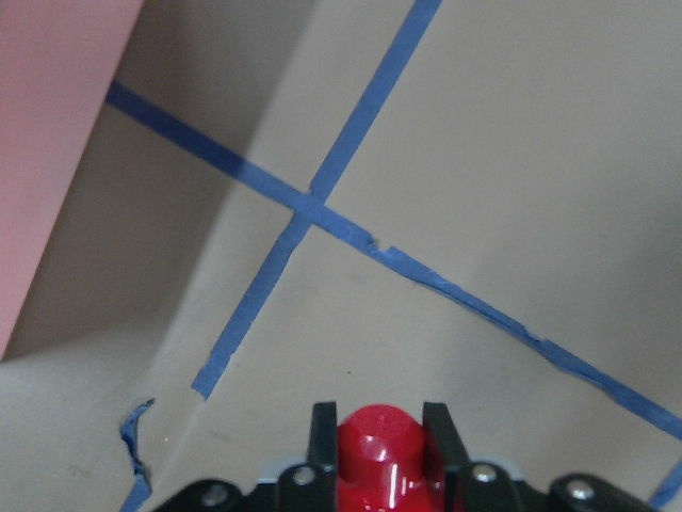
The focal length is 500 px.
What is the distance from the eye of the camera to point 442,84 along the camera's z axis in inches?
8.62

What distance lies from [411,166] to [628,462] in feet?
0.621

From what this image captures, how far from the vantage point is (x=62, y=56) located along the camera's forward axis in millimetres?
209

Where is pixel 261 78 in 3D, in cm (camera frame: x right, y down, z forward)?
(-3.6, -7.7, 21.6)

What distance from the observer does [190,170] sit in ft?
0.729

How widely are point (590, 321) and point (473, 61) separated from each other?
135mm

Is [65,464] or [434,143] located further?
[65,464]

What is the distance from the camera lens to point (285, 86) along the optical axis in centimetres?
21.7

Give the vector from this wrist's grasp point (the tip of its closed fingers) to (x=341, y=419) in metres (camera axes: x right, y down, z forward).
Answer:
(-0.013, 0.023, 0.084)

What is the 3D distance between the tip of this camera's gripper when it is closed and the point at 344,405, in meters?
0.086

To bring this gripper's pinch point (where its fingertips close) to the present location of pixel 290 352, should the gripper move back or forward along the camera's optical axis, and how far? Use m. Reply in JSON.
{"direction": "forward", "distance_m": 0.078}

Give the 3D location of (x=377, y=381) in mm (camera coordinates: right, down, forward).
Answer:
(17, 61, 242)

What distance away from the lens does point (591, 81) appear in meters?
0.220

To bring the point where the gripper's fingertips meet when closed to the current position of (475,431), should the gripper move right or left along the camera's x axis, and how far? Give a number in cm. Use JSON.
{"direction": "right", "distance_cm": 5.5}

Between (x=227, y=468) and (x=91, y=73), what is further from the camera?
(x=227, y=468)

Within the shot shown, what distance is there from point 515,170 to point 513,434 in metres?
0.131

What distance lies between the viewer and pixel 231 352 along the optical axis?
23.8cm

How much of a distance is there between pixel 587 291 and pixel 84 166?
240 millimetres

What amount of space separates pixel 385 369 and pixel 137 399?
0.121 metres

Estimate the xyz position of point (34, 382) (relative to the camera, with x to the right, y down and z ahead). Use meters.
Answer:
(-0.148, 0.061, 0.237)

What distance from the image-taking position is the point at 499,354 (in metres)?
0.242

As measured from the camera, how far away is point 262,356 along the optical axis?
23.8 cm

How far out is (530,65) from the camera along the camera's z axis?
219mm

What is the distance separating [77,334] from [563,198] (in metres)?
0.236
